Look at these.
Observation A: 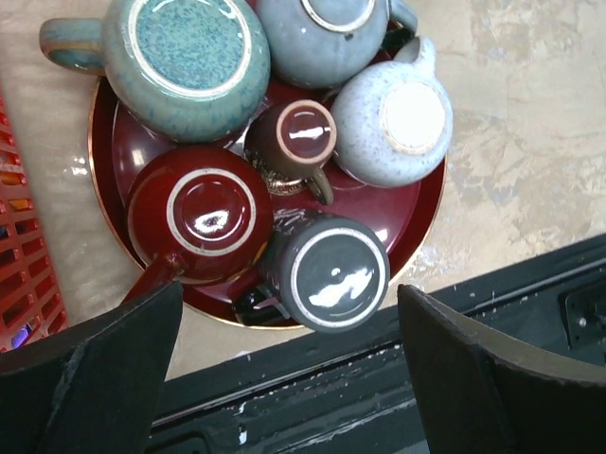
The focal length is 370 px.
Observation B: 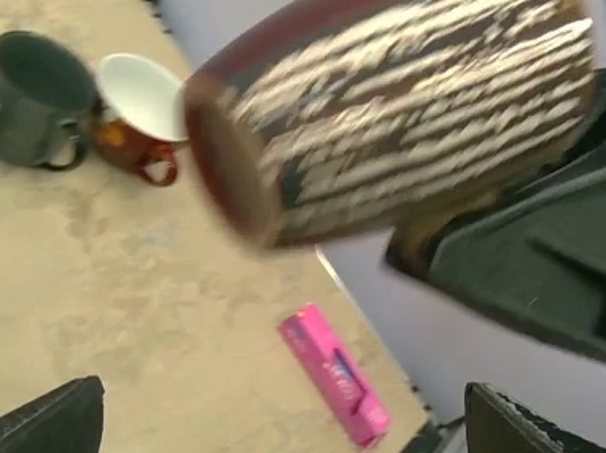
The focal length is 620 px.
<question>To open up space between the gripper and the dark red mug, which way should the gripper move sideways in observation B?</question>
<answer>left</answer>
